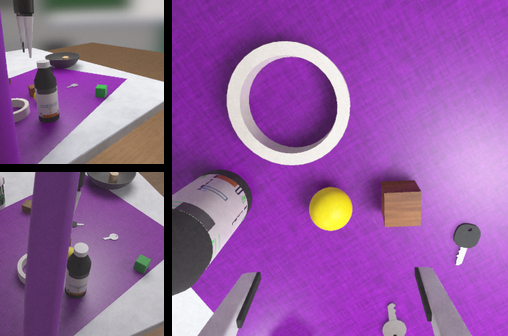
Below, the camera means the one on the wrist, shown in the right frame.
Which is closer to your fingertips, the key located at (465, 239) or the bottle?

the bottle

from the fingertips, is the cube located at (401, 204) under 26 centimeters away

yes

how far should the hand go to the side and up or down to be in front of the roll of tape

8 centimeters left / 5 centimeters up

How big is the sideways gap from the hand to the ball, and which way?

1 centimeter left

